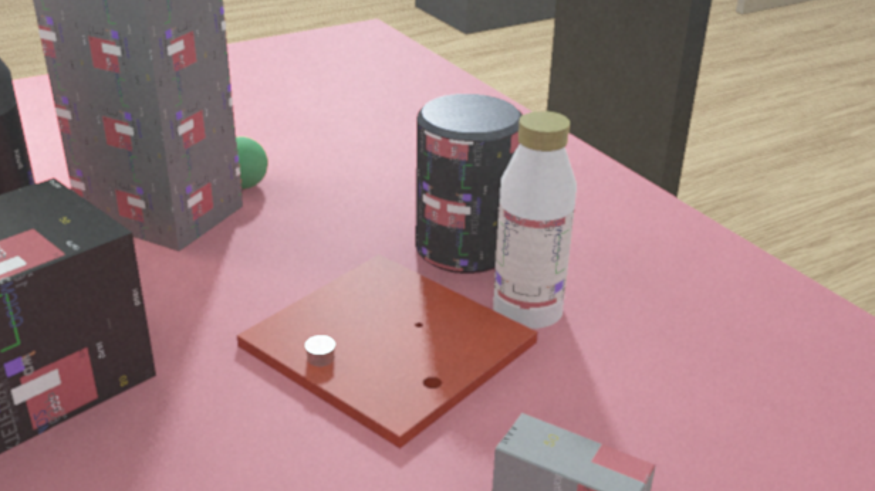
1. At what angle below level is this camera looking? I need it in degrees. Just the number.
31
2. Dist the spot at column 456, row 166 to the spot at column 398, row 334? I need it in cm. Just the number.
11.9
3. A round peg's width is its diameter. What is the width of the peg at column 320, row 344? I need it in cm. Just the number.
1.7
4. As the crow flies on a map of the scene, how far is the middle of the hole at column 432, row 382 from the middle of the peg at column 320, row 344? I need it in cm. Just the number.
7.1
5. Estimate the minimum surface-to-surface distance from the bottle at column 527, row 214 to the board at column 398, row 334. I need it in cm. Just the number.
0.5
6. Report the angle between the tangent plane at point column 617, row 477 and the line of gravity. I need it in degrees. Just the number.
90
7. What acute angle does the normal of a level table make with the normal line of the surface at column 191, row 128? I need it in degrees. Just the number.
90
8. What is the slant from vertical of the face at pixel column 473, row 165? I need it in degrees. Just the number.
0
